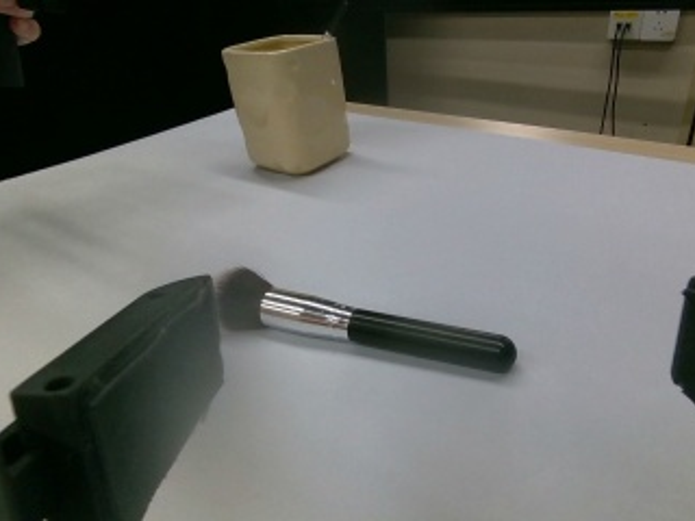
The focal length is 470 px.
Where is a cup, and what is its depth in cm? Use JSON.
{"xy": [283, 68], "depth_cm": 37.9}
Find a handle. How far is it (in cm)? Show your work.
Location: (470, 348)
Edge pixels: (351, 324), (515, 357)
Apparent span = √((515 - 351)² + (357 - 324)²) = 167 px
Actual span ≈ 7.9 cm
Depth = focal length × actual span / apparent span = 470 × 7.9 / 167 = 22.2 cm
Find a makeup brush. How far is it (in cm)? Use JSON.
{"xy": [259, 305], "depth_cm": 24.7}
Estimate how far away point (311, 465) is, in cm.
18.4
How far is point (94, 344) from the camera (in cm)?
6.4
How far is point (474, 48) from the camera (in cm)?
154.7
